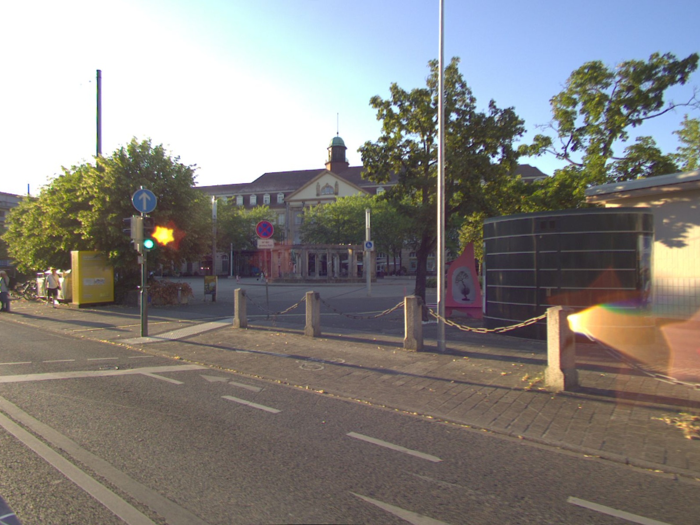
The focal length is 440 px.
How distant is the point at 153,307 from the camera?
18.7m

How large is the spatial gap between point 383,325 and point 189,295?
418 inches

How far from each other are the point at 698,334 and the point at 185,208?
59.2ft

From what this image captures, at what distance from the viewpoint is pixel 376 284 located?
43205 millimetres

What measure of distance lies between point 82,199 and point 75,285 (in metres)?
3.84

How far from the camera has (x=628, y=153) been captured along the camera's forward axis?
20.9 metres

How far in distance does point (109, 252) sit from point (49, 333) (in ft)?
23.3

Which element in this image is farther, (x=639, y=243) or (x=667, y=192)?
(x=667, y=192)

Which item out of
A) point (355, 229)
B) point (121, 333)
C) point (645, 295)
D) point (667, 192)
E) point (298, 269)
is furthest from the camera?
point (355, 229)

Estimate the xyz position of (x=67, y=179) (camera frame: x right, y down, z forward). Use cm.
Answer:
(-1433, -408, 2107)

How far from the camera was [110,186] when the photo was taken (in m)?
17.3

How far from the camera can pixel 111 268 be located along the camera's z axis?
18.1m

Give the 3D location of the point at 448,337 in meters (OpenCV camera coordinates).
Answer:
(2.24, 1.68, 10.31)

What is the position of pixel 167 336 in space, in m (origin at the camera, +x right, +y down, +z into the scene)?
(-4.83, 1.89, 11.17)

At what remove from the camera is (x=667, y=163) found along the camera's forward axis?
20.4 meters

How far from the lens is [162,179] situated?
1883cm

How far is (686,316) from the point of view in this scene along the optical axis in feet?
40.7

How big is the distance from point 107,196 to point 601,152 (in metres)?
20.7

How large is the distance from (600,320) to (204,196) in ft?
54.2

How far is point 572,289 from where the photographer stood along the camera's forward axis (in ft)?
30.3

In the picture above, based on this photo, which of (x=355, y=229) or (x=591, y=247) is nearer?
(x=591, y=247)

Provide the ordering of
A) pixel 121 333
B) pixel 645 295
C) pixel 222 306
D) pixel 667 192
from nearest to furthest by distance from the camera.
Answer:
pixel 645 295 < pixel 121 333 < pixel 667 192 < pixel 222 306
